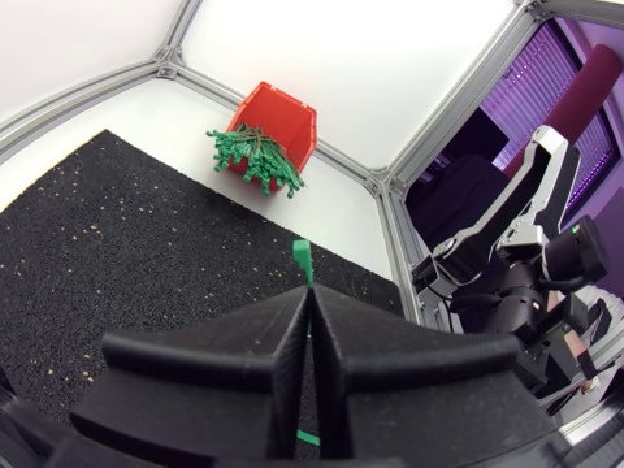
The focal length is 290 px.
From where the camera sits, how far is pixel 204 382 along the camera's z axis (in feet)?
0.127

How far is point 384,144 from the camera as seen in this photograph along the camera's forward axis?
78.0 centimetres

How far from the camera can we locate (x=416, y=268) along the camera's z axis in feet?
1.747

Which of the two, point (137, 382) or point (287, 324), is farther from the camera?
point (287, 324)

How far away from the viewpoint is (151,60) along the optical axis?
556mm

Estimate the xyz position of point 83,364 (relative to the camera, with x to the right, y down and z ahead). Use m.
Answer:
(-0.194, 0.117, 0.178)

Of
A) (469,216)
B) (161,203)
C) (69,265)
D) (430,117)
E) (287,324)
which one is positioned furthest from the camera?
(469,216)

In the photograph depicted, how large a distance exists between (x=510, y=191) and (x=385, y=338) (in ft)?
1.476

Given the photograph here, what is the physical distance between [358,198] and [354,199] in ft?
0.072

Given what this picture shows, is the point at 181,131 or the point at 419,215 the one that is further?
the point at 419,215

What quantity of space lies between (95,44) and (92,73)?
0.066m

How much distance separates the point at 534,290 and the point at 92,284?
0.418 meters

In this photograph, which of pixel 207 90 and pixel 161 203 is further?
pixel 207 90

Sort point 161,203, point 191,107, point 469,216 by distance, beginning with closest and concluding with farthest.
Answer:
point 161,203
point 191,107
point 469,216

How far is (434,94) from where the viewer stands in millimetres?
675

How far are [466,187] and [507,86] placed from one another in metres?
2.150

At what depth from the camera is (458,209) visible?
976 mm

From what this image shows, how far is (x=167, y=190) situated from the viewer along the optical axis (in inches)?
14.65

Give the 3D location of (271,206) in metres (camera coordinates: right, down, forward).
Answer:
(-0.071, -0.048, 0.506)

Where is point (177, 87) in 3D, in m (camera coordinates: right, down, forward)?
(-0.339, -0.361, 0.616)

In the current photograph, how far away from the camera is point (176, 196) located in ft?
1.232

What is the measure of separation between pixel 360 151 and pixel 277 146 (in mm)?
275

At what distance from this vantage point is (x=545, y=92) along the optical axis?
1.991 metres
